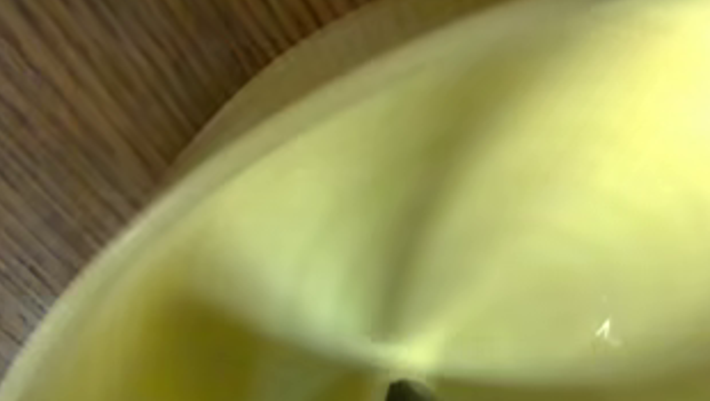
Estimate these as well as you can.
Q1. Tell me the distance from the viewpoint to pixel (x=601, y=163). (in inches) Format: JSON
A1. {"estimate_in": 3.7}

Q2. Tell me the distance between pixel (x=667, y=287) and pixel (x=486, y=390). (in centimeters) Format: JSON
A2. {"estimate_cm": 2.7}

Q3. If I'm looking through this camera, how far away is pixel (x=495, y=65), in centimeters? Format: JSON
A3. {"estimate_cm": 8.5}

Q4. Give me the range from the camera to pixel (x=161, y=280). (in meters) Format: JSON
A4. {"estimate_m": 0.091}

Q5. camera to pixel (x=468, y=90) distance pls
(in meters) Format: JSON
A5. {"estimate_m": 0.086}

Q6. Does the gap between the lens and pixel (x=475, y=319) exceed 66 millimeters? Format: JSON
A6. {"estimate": true}

